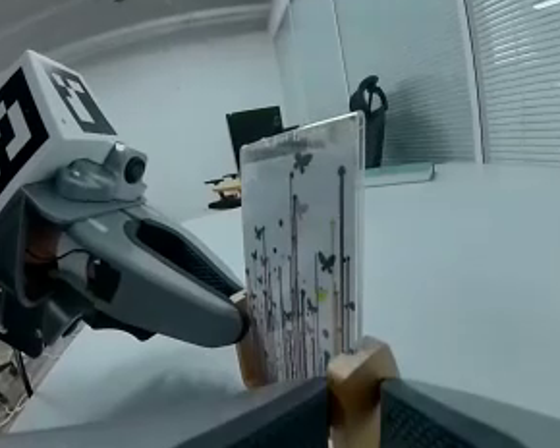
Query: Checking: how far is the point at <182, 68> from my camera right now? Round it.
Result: About 146 inches
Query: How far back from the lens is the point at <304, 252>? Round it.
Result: About 5 inches
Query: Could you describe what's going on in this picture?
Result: A robot gripper on the left reaches toward a thin upright panel with wooden pieces at its base, while another pair of dark gripper fingers sits at the bottom edge. They are over a broad pale table in a room with white walls and window blinds. A dark screen and a black object stand in the background.
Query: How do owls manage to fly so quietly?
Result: Their wing feathers have soft, fringed edges that break up the air and muffle the sound.
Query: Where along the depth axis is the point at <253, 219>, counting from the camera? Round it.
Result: About 6 inches
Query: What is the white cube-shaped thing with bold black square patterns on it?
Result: It's a marker block with printed black-and-white codes, attached to the robot gripper.
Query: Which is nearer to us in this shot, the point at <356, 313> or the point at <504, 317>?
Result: The point at <356, 313>
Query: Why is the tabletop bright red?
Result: It isn't red; it's a pale whitish blue.
